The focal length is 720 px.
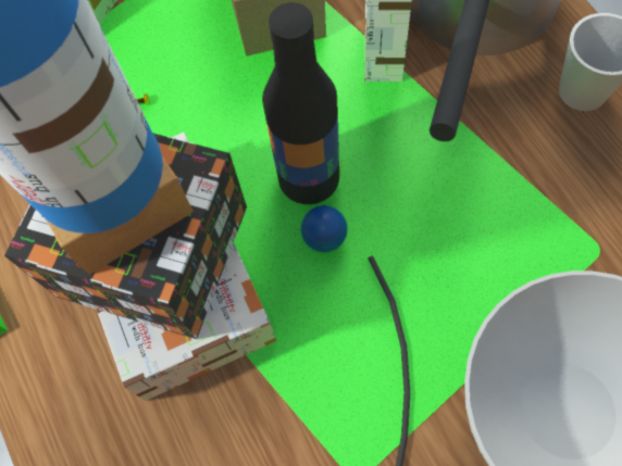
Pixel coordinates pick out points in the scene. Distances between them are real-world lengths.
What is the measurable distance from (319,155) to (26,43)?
330 millimetres

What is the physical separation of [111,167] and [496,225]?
392 mm

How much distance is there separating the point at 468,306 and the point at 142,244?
298 millimetres

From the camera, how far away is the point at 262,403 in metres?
0.617

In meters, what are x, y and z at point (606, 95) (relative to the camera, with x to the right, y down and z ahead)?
(0.281, -0.131, 0.680)

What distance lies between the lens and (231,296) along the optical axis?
0.588 m

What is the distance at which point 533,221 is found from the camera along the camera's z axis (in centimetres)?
66.8

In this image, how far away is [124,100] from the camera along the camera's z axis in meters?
0.387

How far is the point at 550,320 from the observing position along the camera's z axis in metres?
0.605

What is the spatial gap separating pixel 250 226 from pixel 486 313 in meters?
0.232

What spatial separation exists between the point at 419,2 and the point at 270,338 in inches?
14.61

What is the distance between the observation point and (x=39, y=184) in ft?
1.268

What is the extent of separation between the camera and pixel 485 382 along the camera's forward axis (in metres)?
0.586

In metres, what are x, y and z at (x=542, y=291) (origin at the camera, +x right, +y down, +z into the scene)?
(0.188, 0.048, 0.579)

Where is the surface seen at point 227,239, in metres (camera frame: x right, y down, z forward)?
(-0.068, 0.005, 0.585)

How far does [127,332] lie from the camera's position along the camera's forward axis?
58.1cm

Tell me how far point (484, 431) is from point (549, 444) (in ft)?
0.221

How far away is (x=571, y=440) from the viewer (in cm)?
58.8
